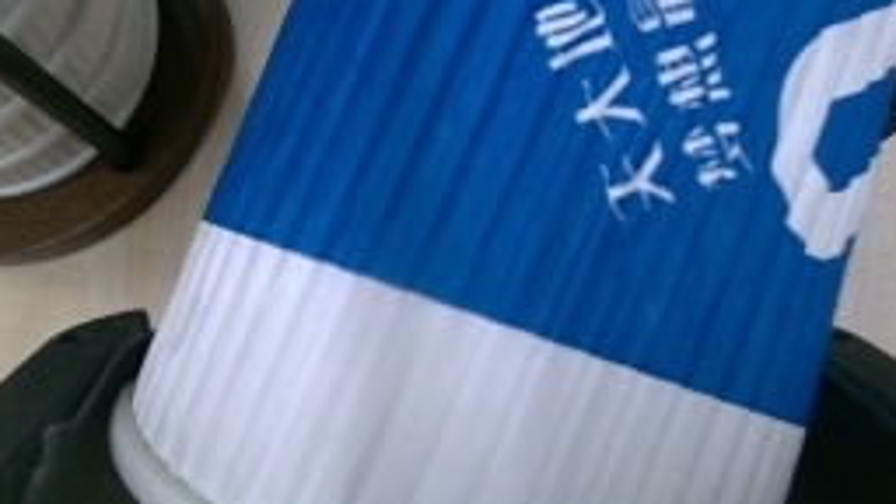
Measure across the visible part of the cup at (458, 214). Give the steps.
Real size ≈ 5.0 cm
Opposite edges: (231, 152), (832, 316)
Apparent size = sqrt((832 - 231)^2 + (316 - 152)^2) = 623 px
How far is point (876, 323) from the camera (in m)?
0.171
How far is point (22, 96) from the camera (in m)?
0.134
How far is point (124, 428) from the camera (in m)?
0.068
